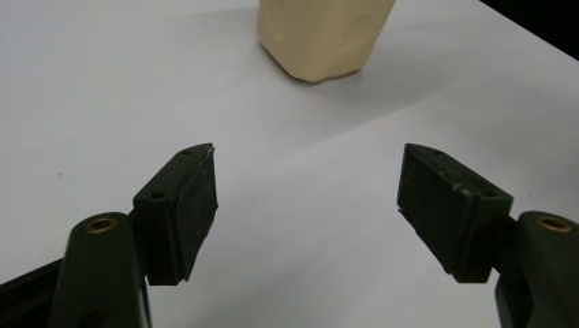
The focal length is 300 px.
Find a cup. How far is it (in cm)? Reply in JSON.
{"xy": [321, 33], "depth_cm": 20.1}
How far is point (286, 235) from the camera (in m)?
0.16
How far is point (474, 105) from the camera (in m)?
0.28
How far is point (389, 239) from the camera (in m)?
0.17
